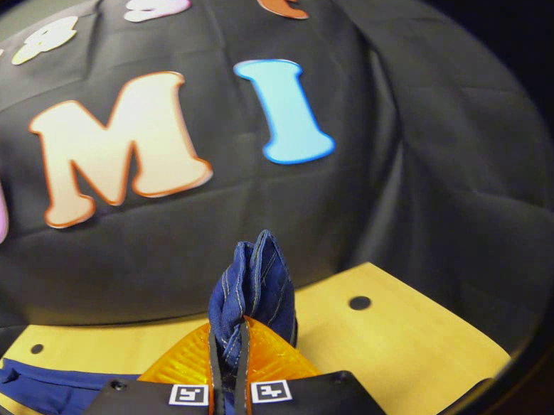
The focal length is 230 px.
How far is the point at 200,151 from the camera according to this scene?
392 mm

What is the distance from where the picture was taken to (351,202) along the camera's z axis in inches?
21.09

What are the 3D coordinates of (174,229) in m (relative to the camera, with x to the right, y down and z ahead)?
(-0.196, 0.048, 0.404)

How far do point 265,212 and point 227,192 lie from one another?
0.090 m

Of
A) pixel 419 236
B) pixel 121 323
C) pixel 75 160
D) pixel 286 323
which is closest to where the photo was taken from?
pixel 286 323

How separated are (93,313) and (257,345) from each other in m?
0.533

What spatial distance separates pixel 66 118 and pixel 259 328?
0.525 meters

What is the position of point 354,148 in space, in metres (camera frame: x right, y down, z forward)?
(0.188, -0.156, 0.503)

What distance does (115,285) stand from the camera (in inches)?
14.69

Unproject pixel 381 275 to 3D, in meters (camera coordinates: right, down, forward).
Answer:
(0.277, 0.186, 0.519)

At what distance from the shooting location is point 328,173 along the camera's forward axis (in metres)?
0.491

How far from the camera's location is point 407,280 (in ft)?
2.123

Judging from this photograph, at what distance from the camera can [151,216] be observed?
0.382 metres

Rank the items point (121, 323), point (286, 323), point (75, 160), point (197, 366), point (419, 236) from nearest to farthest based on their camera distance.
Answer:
point (197, 366) < point (286, 323) < point (75, 160) < point (121, 323) < point (419, 236)

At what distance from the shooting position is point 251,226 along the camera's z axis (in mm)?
456

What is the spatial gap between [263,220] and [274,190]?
73mm

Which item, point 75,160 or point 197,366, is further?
point 75,160

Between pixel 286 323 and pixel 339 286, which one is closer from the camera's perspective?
pixel 286 323

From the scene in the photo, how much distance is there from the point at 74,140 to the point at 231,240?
0.406 m

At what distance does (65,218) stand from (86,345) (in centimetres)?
34.9

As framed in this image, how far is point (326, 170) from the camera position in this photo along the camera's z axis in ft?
1.603

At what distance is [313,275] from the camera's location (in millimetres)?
534
